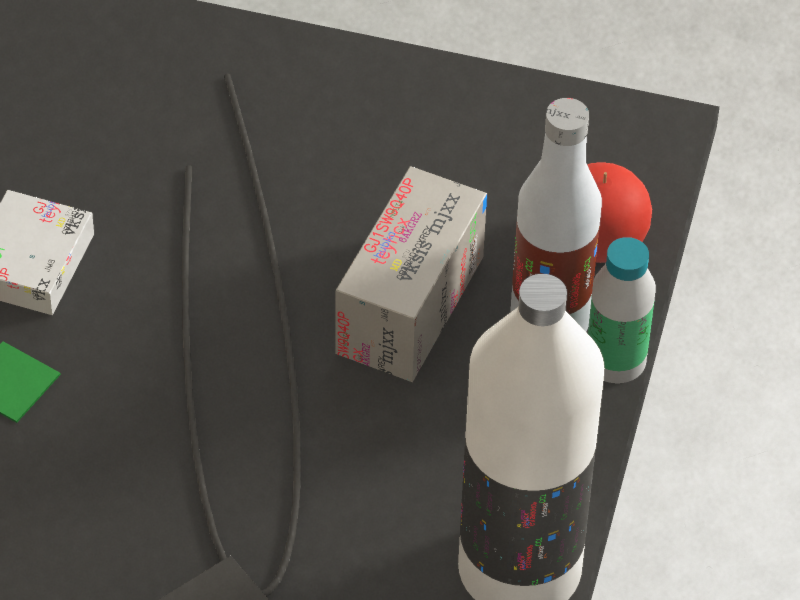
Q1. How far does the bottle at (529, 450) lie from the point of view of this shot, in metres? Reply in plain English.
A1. Roughly 2.05 meters from the viewpoint.

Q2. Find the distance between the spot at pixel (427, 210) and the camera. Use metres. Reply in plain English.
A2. 2.33 meters.

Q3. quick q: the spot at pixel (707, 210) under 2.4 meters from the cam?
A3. Nope.

